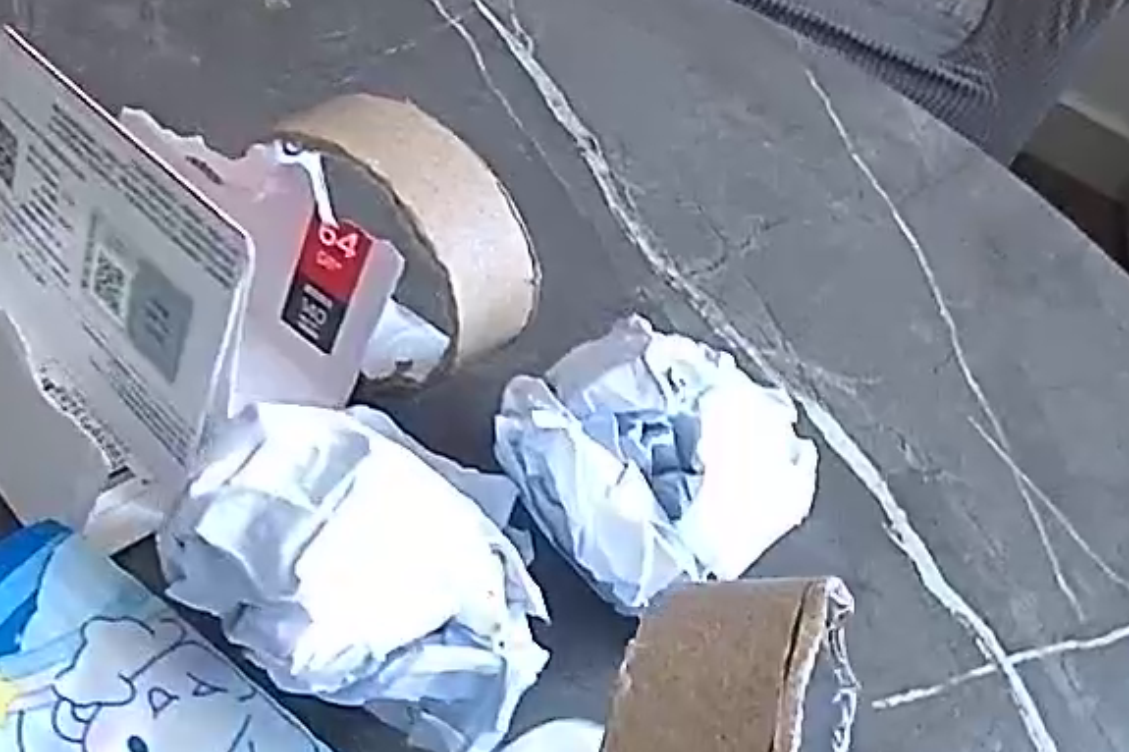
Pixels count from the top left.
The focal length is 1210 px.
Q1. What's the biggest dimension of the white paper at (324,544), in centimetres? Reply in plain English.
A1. The physical length of the white paper at (324,544) comes to roughly 4.8 centimetres.

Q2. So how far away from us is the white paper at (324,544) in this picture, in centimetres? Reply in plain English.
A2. The camera is separated from the white paper at (324,544) by 13.1 centimetres.

